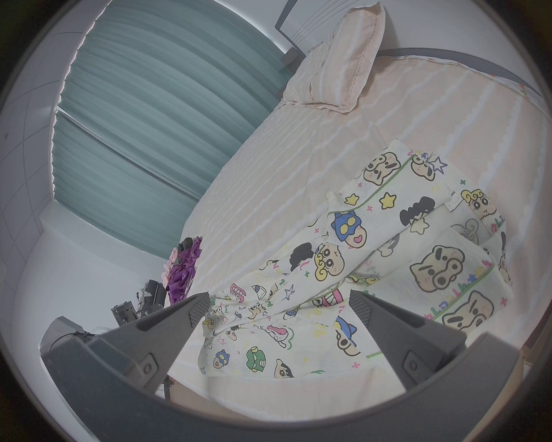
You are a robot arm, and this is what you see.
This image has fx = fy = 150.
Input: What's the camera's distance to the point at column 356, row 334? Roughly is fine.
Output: Approx. 0.11 m
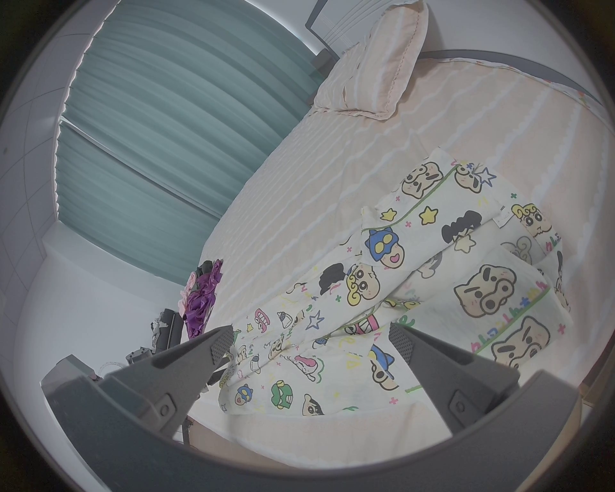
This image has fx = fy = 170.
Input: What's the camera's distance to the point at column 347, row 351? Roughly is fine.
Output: Approx. 0.15 m
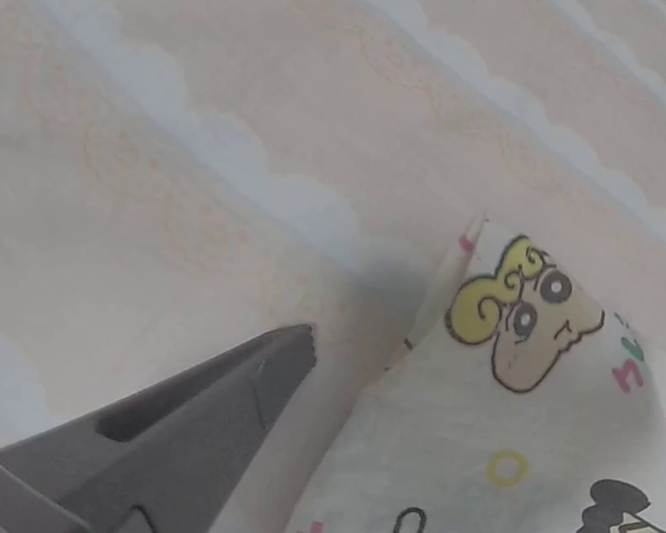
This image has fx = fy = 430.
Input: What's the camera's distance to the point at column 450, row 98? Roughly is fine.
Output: Approx. 0.13 m
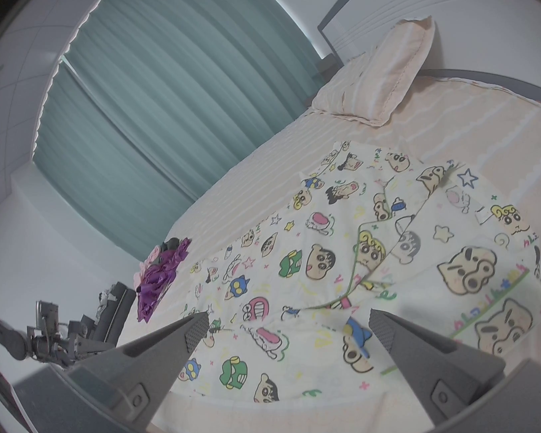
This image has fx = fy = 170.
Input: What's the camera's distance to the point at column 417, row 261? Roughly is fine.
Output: Approx. 0.14 m
